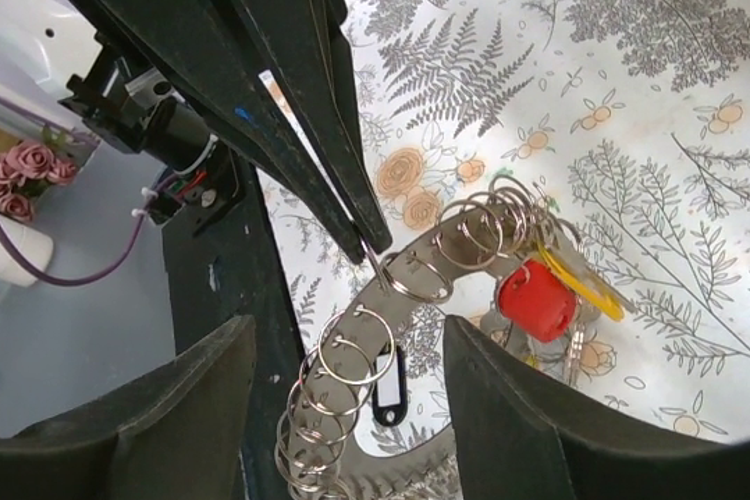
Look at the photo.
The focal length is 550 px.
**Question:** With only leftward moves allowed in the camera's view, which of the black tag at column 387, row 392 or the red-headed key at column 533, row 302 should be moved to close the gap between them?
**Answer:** The red-headed key

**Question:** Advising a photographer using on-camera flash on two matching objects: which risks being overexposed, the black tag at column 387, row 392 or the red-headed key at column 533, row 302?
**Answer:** The red-headed key

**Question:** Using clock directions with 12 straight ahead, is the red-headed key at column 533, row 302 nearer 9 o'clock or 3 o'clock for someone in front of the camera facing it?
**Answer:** 9 o'clock

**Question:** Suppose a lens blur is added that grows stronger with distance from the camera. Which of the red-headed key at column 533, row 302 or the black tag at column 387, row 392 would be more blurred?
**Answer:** The black tag

